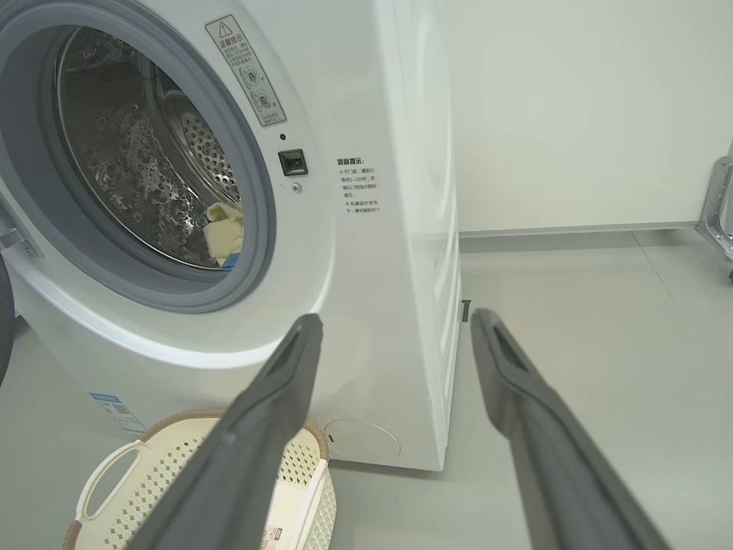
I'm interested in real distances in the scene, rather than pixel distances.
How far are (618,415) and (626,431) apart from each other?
3.0 centimetres

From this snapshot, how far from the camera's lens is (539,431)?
0.225ft

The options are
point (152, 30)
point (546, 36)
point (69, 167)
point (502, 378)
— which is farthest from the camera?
point (546, 36)

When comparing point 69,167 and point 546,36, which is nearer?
point 69,167

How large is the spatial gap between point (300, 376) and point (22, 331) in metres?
1.50

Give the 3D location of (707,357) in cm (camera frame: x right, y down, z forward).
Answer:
(60.0, 14.6, 60.6)

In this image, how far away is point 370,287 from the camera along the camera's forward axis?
35.7cm

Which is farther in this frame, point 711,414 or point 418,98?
point 711,414

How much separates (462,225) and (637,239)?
0.47m

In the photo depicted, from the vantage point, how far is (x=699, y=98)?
71.6cm

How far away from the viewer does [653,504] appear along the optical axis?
44.4 centimetres

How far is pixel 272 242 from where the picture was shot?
383mm

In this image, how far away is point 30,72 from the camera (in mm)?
385

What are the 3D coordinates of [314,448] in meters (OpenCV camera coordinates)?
(-0.066, 0.225, 0.494)

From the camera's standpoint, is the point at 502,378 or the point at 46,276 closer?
the point at 502,378

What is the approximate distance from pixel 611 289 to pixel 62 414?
1.23 m

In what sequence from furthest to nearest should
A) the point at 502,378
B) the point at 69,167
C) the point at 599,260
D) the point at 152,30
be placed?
1. the point at 599,260
2. the point at 69,167
3. the point at 152,30
4. the point at 502,378

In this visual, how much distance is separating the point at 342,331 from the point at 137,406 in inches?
17.38

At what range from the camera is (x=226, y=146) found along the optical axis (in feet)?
1.07

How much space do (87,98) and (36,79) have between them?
0.14m

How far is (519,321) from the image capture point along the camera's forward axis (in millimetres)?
780

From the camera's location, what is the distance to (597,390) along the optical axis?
60.2 cm

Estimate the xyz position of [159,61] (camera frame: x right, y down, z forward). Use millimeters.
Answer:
(-161, -166, 300)
